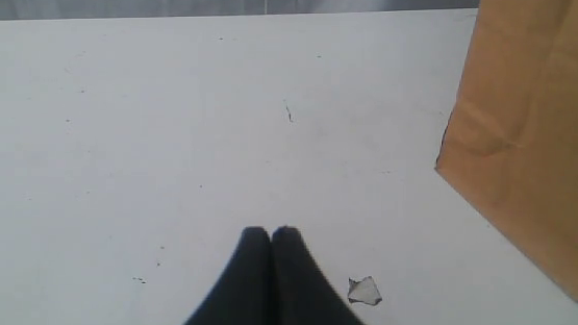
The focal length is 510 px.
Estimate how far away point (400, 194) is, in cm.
39.8
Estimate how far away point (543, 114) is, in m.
0.309
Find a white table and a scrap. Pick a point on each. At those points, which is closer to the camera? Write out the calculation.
White table: pixel (141, 109), depth ≈ 49.9 cm
Scrap: pixel (363, 292), depth ≈ 31.9 cm
Comparison: 31.9 < 49.9
Closer to the camera: scrap
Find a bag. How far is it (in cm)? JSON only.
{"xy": [535, 109], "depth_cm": 31.3}
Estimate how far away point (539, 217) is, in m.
0.330
